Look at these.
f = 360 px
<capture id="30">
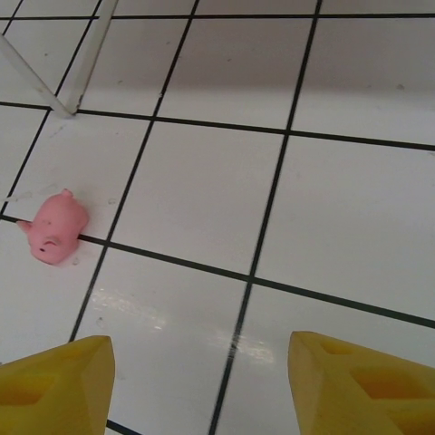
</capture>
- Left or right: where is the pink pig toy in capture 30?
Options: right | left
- left
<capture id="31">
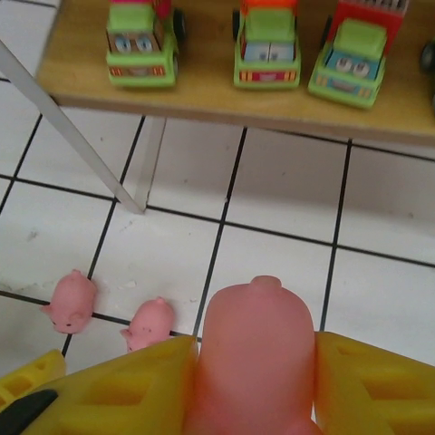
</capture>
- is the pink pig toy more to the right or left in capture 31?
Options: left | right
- left
